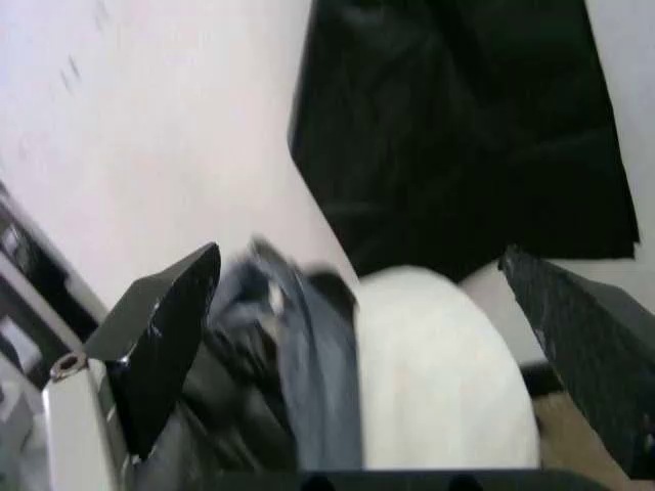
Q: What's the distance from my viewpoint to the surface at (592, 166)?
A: 30.9 cm
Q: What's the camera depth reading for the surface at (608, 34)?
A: 30.7 cm
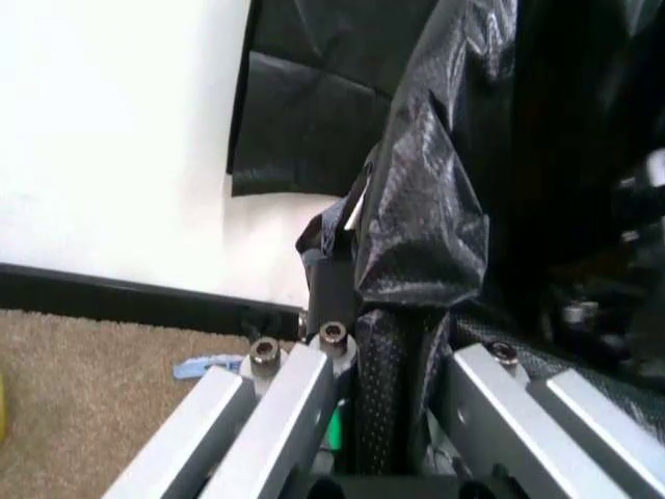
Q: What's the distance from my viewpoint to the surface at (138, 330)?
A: 45.0 cm
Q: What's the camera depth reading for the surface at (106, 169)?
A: 36.5 cm
